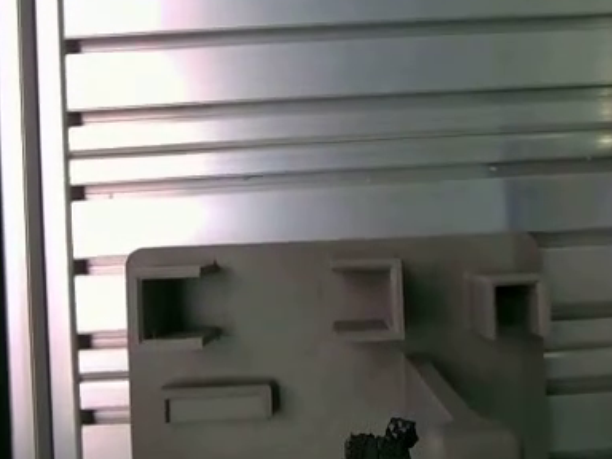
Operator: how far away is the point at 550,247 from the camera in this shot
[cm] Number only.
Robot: 33.5
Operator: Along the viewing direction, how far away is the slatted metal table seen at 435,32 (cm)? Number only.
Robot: 33.9
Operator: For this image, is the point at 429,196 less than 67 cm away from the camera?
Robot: yep
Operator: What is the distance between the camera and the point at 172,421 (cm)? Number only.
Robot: 32.4
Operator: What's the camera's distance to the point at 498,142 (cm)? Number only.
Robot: 33.6
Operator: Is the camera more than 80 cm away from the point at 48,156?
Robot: nope
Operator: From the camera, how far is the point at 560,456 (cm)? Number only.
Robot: 33.5
